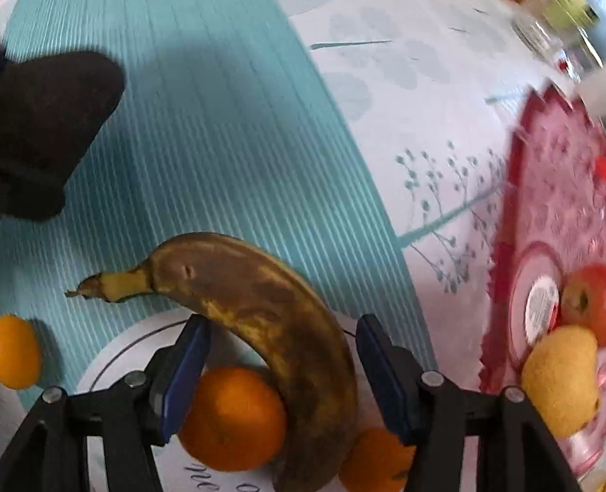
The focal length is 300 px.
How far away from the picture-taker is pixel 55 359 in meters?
0.10

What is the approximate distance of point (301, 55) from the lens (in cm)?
15.3

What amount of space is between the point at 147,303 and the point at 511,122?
283 millimetres

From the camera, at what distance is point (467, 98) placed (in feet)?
0.59

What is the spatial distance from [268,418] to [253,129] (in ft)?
0.42

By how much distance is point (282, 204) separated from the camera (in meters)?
0.14

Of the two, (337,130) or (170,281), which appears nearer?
(170,281)

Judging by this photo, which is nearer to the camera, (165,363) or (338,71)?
(165,363)

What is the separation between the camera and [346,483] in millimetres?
106

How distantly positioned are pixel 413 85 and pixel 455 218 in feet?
0.30

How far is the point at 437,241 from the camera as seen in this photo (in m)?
0.15

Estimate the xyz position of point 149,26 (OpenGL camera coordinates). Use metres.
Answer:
(-0.096, 0.141, -0.135)

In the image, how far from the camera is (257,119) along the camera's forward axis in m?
0.14

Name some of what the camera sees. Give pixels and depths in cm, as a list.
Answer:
- table [208, 124]: 13.6 cm
- banana [262, 321]: 10.3 cm
- white plate [110, 370]: 11.1 cm
- orange [233, 419]: 9.0 cm

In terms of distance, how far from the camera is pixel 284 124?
14.4 cm

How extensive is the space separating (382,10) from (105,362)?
0.29m

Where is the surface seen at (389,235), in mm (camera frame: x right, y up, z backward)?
(44, 5, -149)

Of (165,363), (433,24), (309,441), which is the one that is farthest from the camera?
(433,24)
